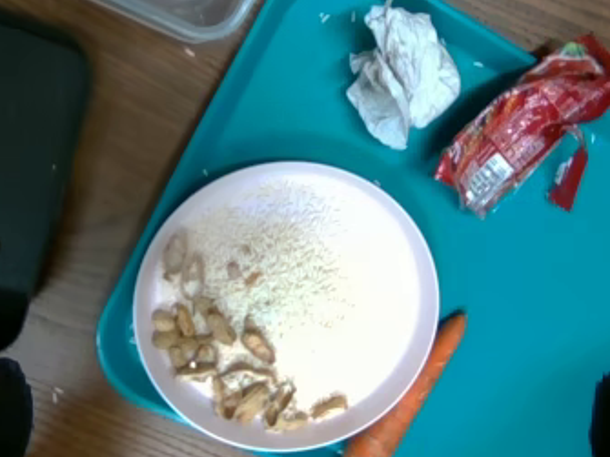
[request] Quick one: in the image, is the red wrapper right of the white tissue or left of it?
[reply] Right.
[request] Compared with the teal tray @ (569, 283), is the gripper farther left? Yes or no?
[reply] Yes.
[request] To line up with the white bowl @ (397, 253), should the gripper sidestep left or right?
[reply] Right.
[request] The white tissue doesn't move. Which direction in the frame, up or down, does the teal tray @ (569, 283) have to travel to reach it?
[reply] Up.
